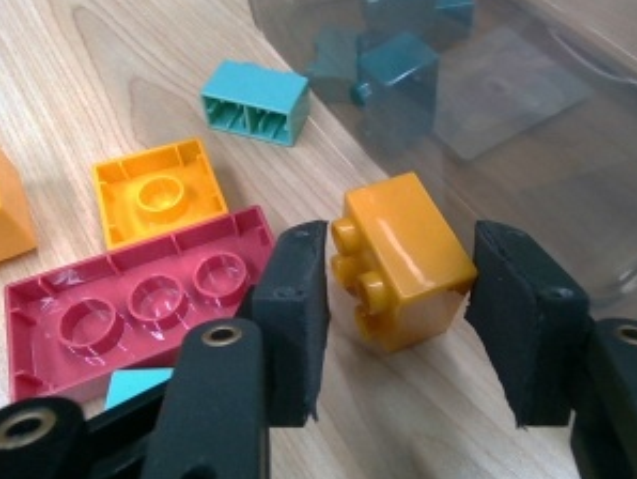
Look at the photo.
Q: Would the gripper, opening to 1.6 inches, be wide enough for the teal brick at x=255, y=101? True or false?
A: true
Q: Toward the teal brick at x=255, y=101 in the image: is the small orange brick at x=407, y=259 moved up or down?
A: up
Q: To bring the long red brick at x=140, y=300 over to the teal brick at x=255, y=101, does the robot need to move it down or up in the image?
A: up
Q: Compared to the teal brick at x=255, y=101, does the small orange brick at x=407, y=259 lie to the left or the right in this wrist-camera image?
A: right
